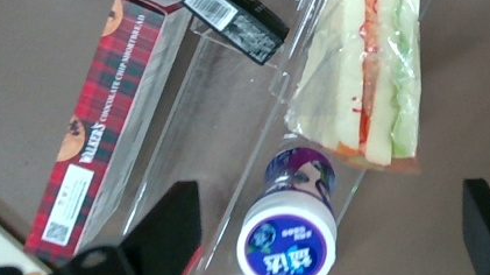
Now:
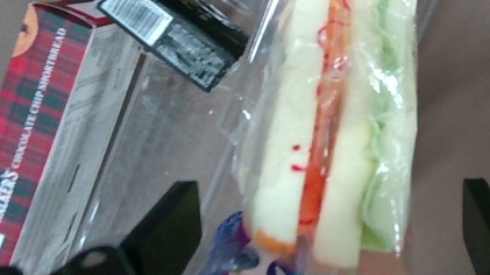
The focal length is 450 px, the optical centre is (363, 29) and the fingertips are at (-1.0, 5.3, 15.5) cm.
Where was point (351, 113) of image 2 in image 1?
[383, 79]
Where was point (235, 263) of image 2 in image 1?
[293, 180]
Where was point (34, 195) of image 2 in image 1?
[117, 141]
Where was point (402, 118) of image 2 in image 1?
[412, 82]
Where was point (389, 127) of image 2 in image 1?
[405, 88]
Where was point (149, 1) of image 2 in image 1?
out of view
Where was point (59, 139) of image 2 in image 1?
[136, 99]
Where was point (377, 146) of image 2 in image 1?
[399, 98]
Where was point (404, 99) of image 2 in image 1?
[413, 71]
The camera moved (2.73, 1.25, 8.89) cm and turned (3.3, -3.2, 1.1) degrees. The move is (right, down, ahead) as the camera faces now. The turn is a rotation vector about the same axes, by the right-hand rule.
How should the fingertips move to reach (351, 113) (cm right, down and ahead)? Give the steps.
Match in image 1: (383, 79)
Lens distortion: small
Corrected for the turn = (383, 79) rotated by (-3.3, 3.2, -1.1) degrees = (410, 105)
Disparity in x = 410 − 351 = 59 px
Pixels from centre = 410 − 363 = 47 px
Depth = (focal length × move right − pixels from centre × move ahead) ÷ disparity = (450 × 2.73 − 47 × 8.89) ÷ 59 = (1228.5 − 417.83) ÷ 59 = 810.67 ÷ 59 = 13.7 cm
Right of the camera = (x − centre x) × depth ÷ focal length = (351 − 363) × 13.7 ÷ 450 = -0.4 cm
Down from the camera = (y − centre y) × depth ÷ focal length = (113 − 29) × 13.7 ÷ 450 = 2.6 cm
From the fingertips = (right, down, depth) − fingertips = (-0.4, 2.6, 13.7) − (-1.0, 5.3, 15.5) = (0.6, -2.7, -1.8) cm
Would the fingertips close on that exact spot? no
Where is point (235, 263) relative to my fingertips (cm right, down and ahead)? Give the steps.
Match in image 1: (293, 180)
Lens distortion: small
Corrected for the turn = (293, 180) rotated by (-3.3, 3.2, -1.1) degrees = (321, 209)
Disparity in x = 321 − 235 = 86 px
Pixels from centre = 321 − 363 = -42 px
Depth = (focal length × move right − pixels from centre × move ahead) ÷ disparity = (450 × 2.73 − (-42) × 8.89) ÷ 86 = (1228.5 − (-373.38)) ÷ 86 = 1601.88 ÷ 86 = 18.6 cm
Right of the camera = (x − centre x) × depth ÷ focal length = (235 − 363) × 18.6 ÷ 450 = -5.3 cm
Down from the camera = (y − centre y) × depth ÷ focal length = (263 − 29) × 18.6 ÷ 450 = 9.7 cm
From the fingertips = (right, down, depth) − fingertips = (-5.3, 9.7, 18.6) − (-1.0, 5.3, 15.5) = (-4.3, 4.4, 3.1) cm
Would the fingertips close on that exact spot? no
